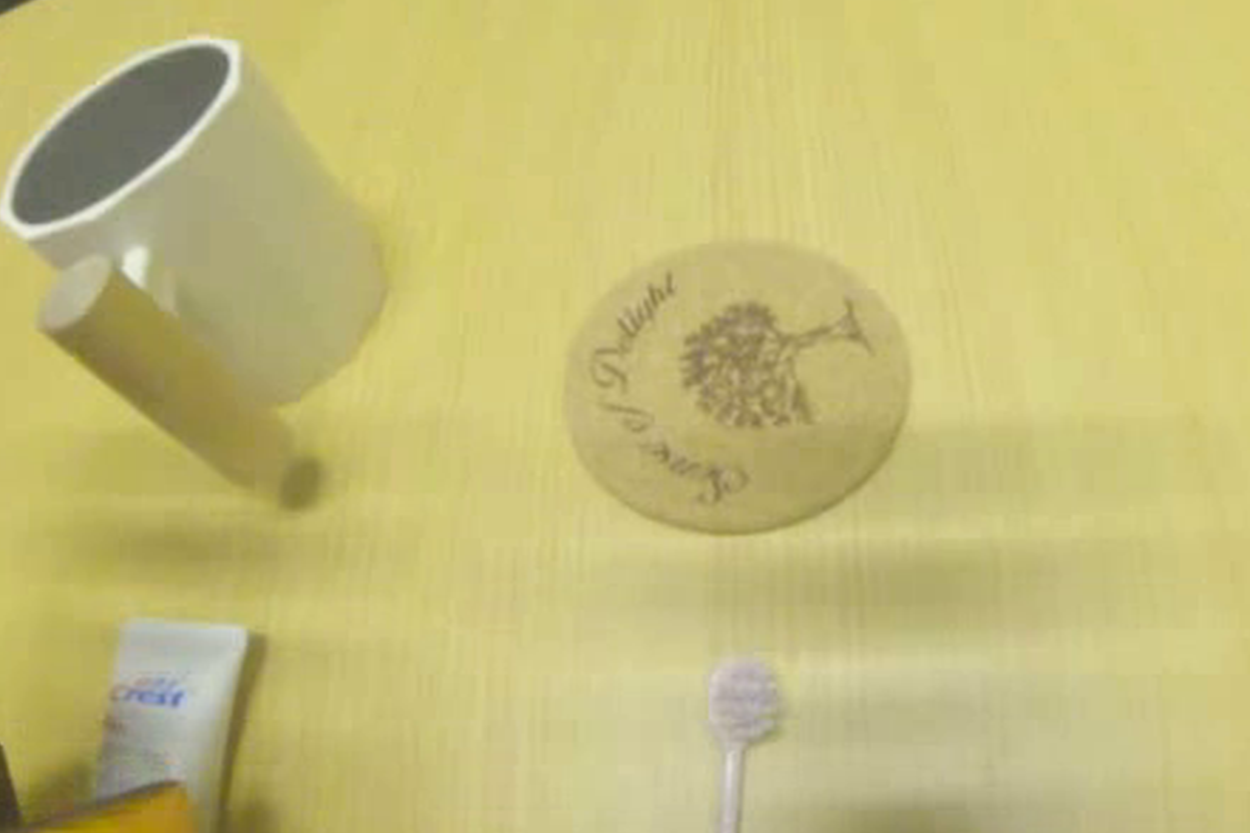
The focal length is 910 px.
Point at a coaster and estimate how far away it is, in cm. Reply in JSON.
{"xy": [741, 352], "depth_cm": 23.8}
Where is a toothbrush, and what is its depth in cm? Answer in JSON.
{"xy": [741, 687], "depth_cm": 20.4}
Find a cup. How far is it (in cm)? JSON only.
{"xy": [174, 182], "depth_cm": 17.0}
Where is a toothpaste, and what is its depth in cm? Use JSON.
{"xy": [174, 692], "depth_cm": 20.3}
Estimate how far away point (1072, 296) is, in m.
0.238
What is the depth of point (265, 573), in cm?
23.1
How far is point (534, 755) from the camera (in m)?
0.203
